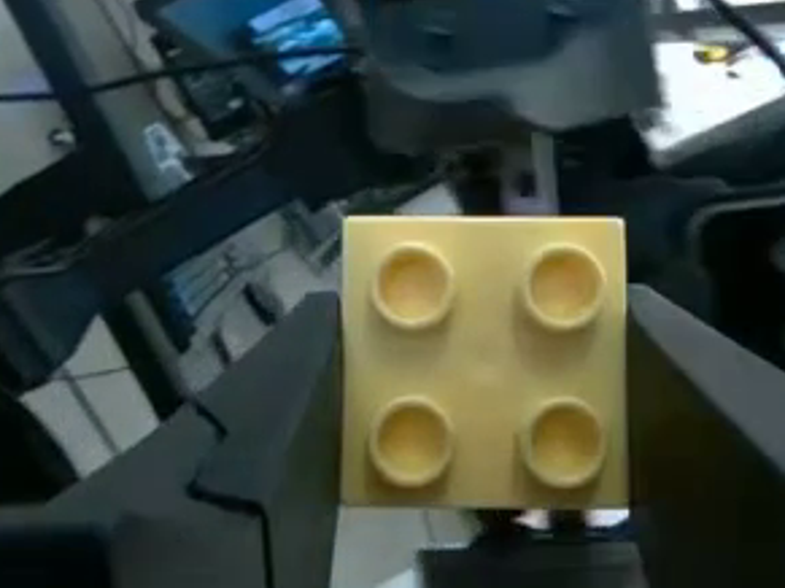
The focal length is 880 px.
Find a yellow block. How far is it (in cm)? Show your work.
Location: (486, 357)
Opposite edges: (484, 217), (484, 508)
Size in the image = 508 − 217 = 291 px
Actual size ≈ 3.1 cm
Depth = focal length × actual size ÷ size in the image = 880 × 3.1 ÷ 291 = 9.4 cm
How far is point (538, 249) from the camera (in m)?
0.098
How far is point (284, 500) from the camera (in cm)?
6.6
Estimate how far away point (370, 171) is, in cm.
56.0
